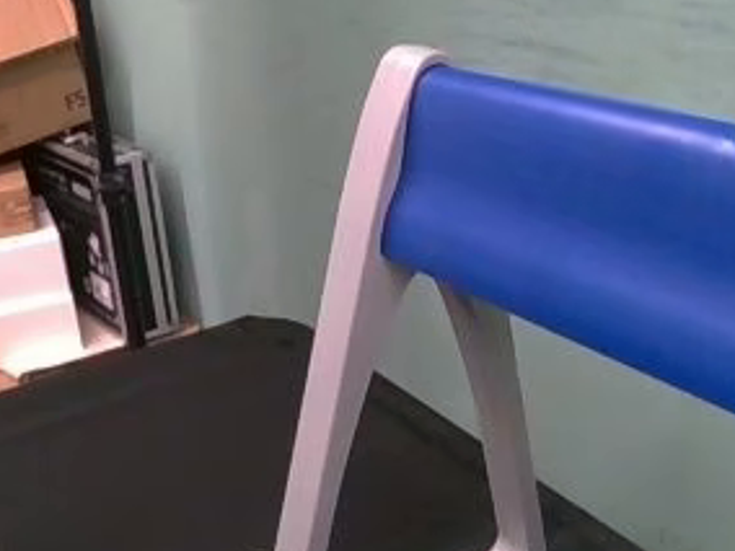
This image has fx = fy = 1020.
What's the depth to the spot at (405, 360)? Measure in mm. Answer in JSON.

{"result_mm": 1248}

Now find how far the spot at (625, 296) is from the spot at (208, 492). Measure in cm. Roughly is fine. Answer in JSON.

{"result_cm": 36}

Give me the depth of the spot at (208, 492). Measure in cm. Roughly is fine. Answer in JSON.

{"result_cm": 60}

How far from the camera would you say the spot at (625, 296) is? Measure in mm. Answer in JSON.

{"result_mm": 303}

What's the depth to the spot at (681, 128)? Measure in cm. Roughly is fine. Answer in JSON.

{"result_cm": 29}

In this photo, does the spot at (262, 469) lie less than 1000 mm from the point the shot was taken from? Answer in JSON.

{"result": true}

